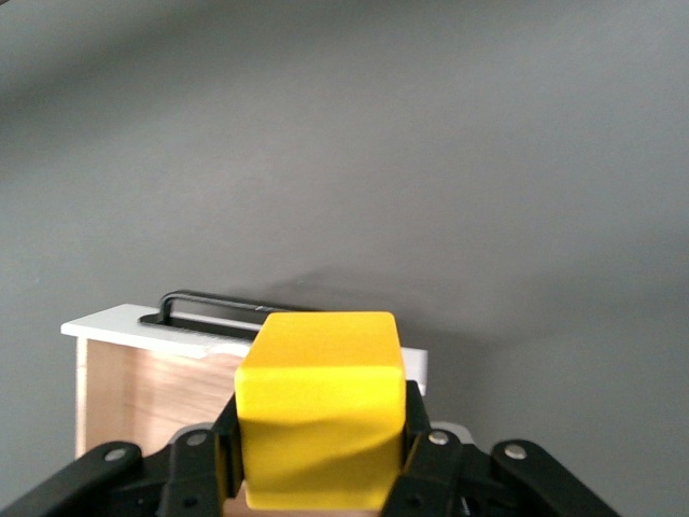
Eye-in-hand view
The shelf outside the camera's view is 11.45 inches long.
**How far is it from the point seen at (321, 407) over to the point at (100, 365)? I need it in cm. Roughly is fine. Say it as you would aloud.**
thirty-seven centimetres

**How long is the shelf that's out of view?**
11.45 inches

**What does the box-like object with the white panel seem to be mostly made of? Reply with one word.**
Wood

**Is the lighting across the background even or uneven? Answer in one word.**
Uneven

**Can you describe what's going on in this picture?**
A black gripper reaches in from the bottom of the view, with a bright yellow block-like object between its arms. Behind it is a wooden box-like object with a white panel and a black handle. The background is a plain grey surface with soft shadows.

